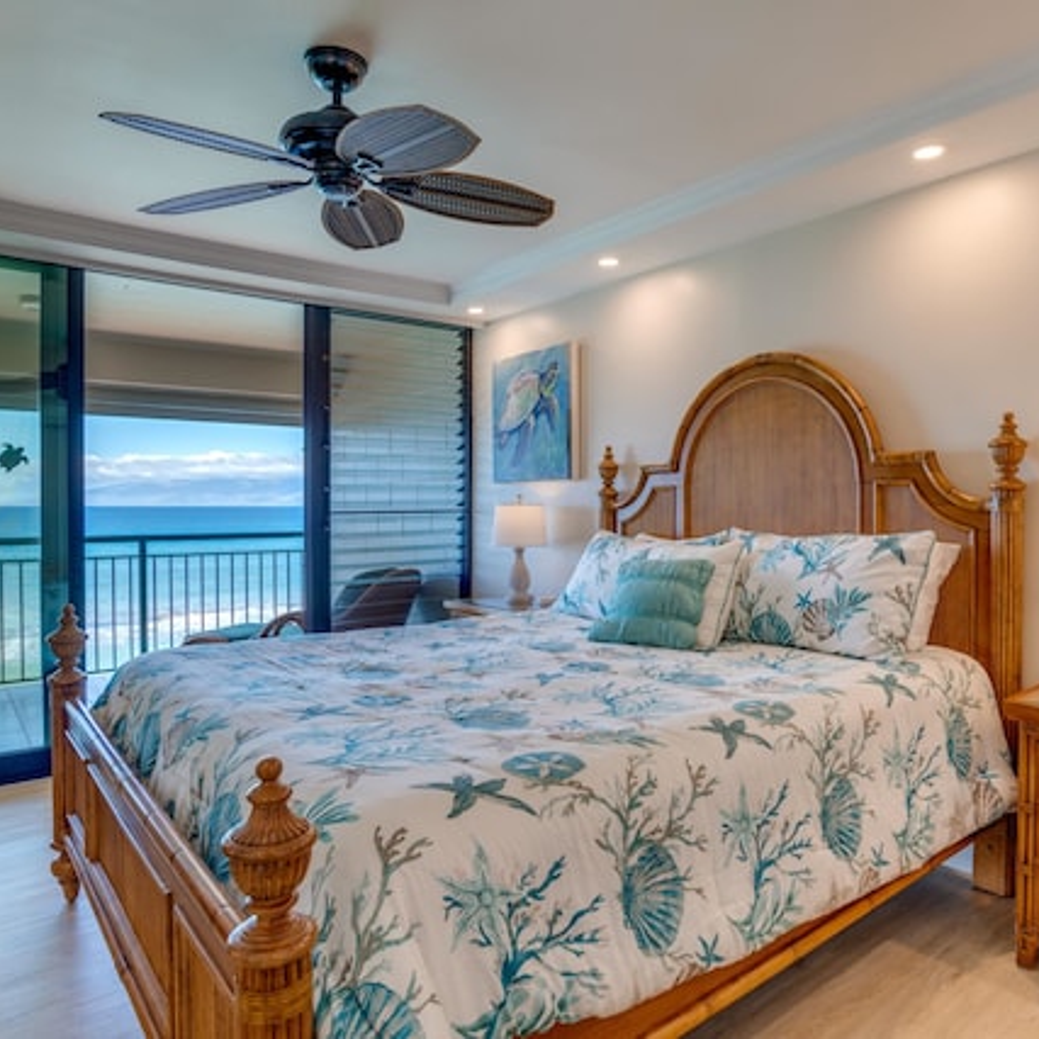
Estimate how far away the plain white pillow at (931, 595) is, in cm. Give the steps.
Opposite edges: (949, 542), (912, 651)
True span ≈ 37.7 cm
Span in pixels = √((949 − 912)² + (651 − 542)²) = 115 px
Focal length ≈ 790 px
Depth = focal length × true span / span in pixels = 790 × 37.7 / 115 = 259.0 cm
